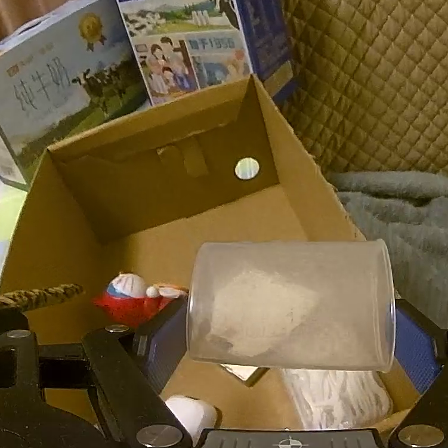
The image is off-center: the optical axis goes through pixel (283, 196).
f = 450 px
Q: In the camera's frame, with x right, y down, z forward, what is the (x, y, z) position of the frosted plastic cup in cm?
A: (0.1, 3.2, 13.3)
